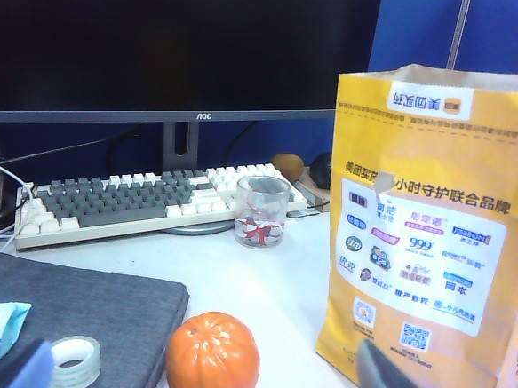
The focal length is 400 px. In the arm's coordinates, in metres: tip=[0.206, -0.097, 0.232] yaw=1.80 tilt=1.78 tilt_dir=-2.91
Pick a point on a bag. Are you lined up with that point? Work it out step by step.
Bag: at (426, 234)
Going straight down, the gripper lands: below the picture
Error right in the picture ≈ 0.133 m
Error up in the picture ≈ 0.171 m
Picture right, in the arm's axes = (cos(yaw), sin(yaw)) = (cos(1.80), sin(1.80)) = (-0.227, 0.974)
Picture up, in the arm's axes = (-sin(yaw), cos(yaw)) = (-0.974, -0.227)
Move = error right · picture right + error up · picture up = 0.133 · (-0.227, 0.974) + 0.171 · (-0.974, -0.227) = (-0.197, 0.091) m
New position = tip + move = (0.206, -0.097) + (-0.197, 0.091) = (0.009, -0.006) m
Distance to move = √((-0.197)² + 0.091²) = 0.217 m
Lined up (within 0.02 m)? 0.217 ≥ 0.02, so no
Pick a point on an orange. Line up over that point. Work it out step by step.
Orange: at (211, 356)
Going straight down, the gripper lands: below the picture
Error right in the picture ≈ -0.010 m
Error up in the picture ≈ 0.174 m
Picture right, in the arm's axes = (cos(yaw), sin(yaw)) = (cos(1.80), sin(1.80)) = (-0.227, 0.974)
Picture up, in the arm's axes = (-sin(yaw), cos(yaw)) = (-0.974, -0.227)
Move = error right · picture right + error up · picture up = -0.010 · (-0.227, 0.974) + 0.174 · (-0.974, -0.227) = (-0.167, -0.049) m
New position = tip + move = (0.206, -0.097) + (-0.167, -0.049) = (0.039, -0.146) m
Distance to move = √((-0.167)² + (-0.049)²) = 0.174 m
Already lined up (within 0.02 m)? 0.174 ≥ 0.02, so no
